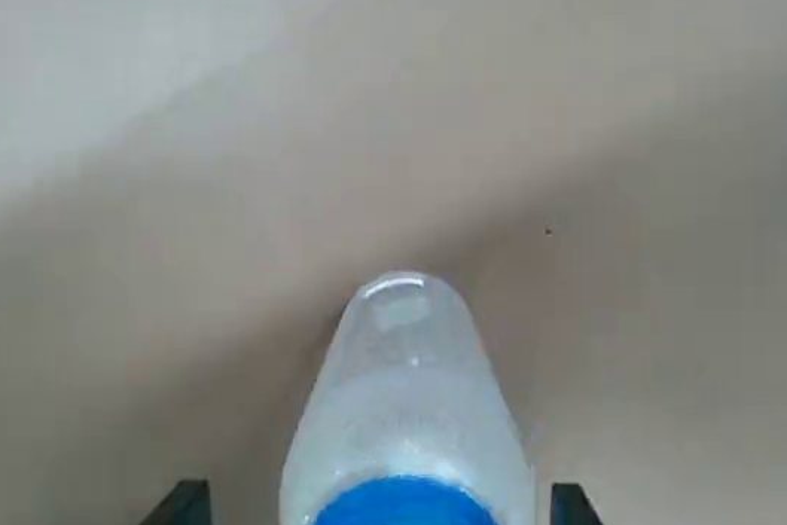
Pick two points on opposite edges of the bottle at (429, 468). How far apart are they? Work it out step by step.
Physical size ≈ 8.2 cm
Edge pixels: (287, 458), (533, 476)
Size in the image = sqrt((533 - 287)^2 + (476 - 458)^2) = 247 px
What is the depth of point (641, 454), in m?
0.418
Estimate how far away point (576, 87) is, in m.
0.352
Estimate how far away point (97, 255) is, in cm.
37.6
